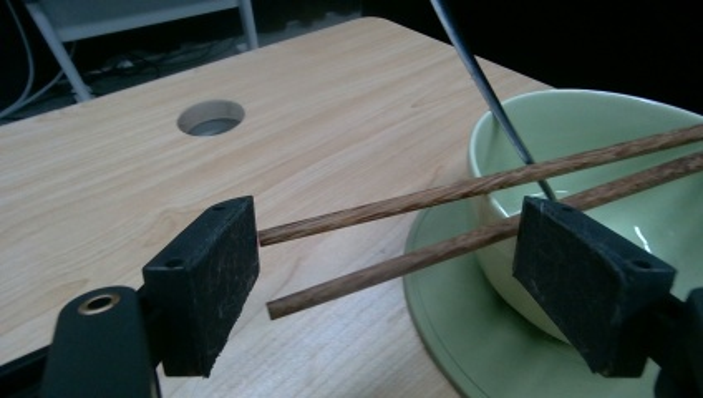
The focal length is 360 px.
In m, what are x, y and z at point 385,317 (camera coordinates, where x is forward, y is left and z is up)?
(0.164, -0.015, -0.054)

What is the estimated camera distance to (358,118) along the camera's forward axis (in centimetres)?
27.6

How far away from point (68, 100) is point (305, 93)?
5.416ft

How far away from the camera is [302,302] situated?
86 millimetres

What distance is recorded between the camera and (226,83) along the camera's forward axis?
1.022 feet

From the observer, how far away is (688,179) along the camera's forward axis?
16.1 cm

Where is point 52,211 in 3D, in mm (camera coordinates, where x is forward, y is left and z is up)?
(205, 172, -7)

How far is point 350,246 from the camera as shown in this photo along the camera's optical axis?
19.1cm

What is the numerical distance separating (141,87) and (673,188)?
368mm

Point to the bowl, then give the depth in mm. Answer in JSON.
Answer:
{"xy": [581, 141], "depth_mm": 181}

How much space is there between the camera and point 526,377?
142 mm

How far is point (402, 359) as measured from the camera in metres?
0.15

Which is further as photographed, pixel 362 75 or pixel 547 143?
pixel 362 75

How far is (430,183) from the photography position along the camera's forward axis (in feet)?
0.74

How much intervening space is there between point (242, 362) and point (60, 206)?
0.498 feet

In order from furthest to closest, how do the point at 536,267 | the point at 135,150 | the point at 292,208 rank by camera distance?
the point at 135,150 > the point at 292,208 > the point at 536,267

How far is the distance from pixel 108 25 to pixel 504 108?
1.68 metres

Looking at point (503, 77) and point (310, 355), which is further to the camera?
point (503, 77)
